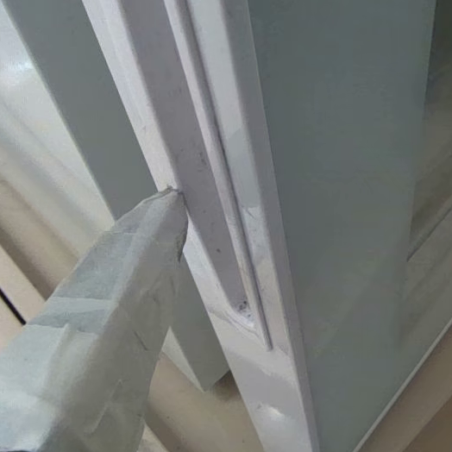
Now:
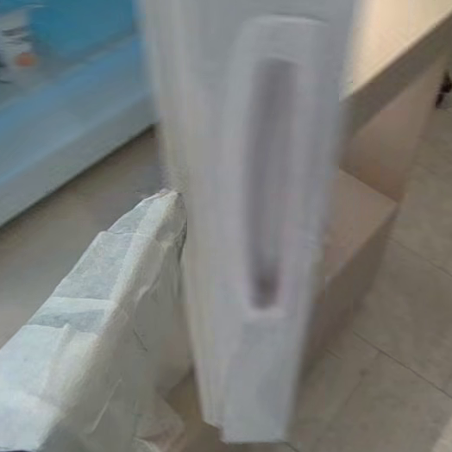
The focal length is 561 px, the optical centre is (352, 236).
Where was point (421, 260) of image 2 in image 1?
out of view
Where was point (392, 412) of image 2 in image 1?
out of view
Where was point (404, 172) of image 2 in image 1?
out of view
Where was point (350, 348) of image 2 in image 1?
out of view
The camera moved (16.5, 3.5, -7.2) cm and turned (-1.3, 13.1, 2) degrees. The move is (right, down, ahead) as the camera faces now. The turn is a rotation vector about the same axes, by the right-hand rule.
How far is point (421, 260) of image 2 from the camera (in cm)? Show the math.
Same point in image 1: out of view, so can't triangulate
Depth by eye ≈ 162.3 cm
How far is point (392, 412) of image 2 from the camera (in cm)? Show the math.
Same point in image 1: out of view, so can't triangulate
Depth by eye ≈ 134.5 cm
